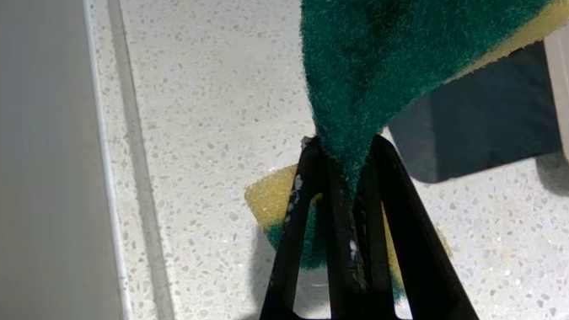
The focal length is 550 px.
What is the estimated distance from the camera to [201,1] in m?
0.419

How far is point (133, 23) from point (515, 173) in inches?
11.45

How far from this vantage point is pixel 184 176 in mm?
342

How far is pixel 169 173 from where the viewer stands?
34.4 centimetres

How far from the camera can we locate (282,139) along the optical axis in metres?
0.352

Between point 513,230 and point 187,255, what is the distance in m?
0.193

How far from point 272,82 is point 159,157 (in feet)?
0.304

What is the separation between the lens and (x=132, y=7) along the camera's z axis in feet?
1.379

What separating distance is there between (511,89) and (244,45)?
191 mm

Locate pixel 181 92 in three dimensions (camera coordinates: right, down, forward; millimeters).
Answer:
(-70, -46, 376)

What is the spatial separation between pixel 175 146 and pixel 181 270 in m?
0.084

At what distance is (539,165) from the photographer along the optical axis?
339mm

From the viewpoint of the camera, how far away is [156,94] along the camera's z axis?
1.232 feet

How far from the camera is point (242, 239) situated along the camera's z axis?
0.319 meters

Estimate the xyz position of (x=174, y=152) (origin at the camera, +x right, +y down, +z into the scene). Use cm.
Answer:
(-7.0, -0.5, 35.2)

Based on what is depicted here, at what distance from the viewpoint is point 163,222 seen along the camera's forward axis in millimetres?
328

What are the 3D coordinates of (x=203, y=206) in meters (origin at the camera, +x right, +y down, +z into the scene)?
(-0.049, 0.028, 0.331)
